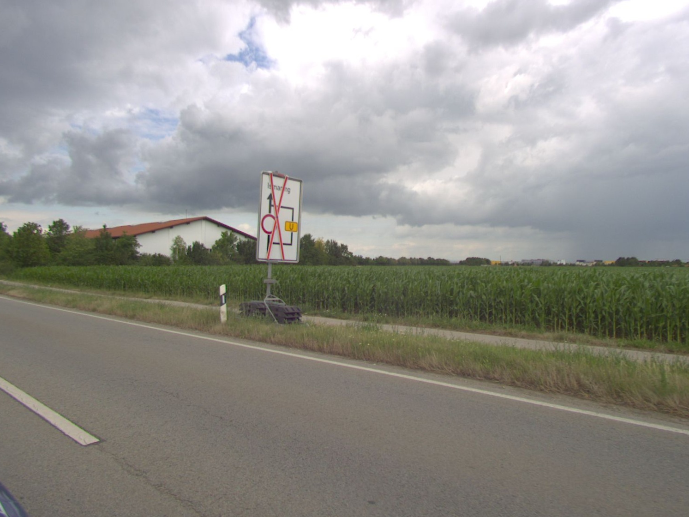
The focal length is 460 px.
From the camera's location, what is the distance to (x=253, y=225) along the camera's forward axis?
10.5 metres

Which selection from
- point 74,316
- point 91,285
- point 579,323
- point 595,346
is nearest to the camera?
point 595,346

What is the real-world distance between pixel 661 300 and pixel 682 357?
2.16 metres

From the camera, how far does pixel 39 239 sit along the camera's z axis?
57.6 m

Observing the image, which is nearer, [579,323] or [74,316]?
[579,323]

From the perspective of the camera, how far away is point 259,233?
34.6 ft

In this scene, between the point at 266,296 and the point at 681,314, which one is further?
the point at 266,296

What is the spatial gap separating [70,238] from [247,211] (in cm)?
6081

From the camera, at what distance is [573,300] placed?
12.1m

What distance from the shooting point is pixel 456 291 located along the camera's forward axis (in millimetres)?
14310

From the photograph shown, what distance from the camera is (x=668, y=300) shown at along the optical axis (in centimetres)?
1055

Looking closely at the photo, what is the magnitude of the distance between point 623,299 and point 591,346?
190 centimetres

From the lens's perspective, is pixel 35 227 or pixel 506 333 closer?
pixel 506 333

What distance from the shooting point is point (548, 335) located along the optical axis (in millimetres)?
11351

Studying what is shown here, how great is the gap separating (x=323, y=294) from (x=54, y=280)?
103 ft

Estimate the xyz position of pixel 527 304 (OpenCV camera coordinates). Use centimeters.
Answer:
(507, 124, 1270)

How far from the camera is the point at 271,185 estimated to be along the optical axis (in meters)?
10.8

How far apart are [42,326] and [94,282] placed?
23.6m

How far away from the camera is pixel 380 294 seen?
18.8 metres

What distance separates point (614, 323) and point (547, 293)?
1.95m

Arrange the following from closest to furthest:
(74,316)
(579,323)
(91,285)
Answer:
(579,323) → (74,316) → (91,285)

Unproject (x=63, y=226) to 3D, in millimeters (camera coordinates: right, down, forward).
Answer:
(-40317, -4408, 66696)

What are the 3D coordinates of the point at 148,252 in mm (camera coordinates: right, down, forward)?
(-32453, -1050, 76796)
